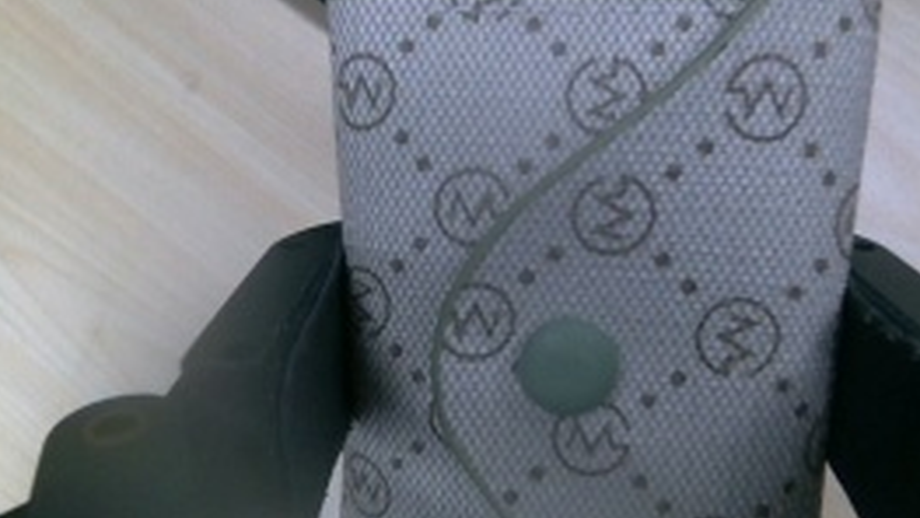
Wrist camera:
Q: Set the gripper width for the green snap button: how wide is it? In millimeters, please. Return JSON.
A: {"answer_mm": 10}
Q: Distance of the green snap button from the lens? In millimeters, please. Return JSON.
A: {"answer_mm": 78}
